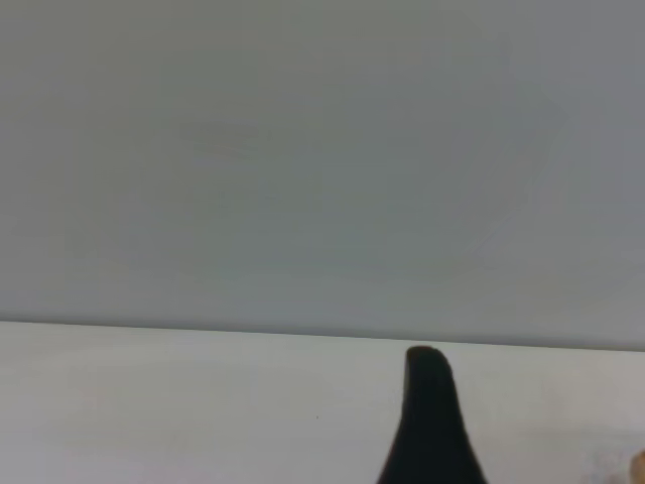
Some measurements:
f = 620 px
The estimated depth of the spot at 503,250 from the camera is 27.7 inches.
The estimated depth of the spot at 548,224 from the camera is 26.9 inches.
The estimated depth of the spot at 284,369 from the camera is 28.6 inches.
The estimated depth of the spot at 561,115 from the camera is 23.4 inches.
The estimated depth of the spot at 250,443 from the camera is 25.5 inches.
